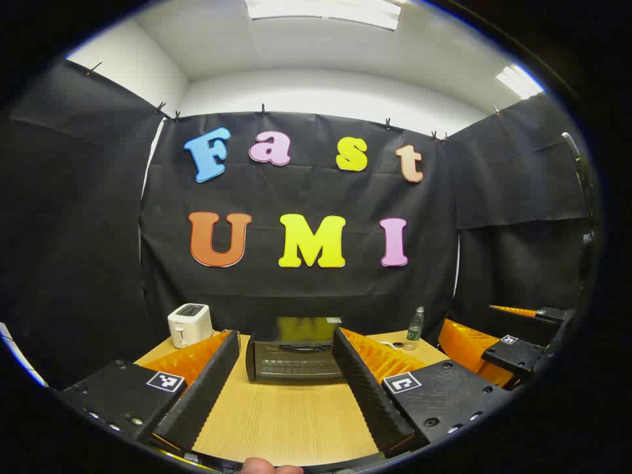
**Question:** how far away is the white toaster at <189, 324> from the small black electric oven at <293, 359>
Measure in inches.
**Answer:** about 14.4 inches

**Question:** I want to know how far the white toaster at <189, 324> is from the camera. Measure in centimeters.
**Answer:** about 53.0 centimeters

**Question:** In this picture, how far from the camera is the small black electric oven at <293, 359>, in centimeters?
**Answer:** about 43.7 centimeters

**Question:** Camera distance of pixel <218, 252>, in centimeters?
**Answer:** about 87.0 centimeters

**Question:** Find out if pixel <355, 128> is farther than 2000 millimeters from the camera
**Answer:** no

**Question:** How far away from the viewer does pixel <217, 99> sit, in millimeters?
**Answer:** about 926 millimeters

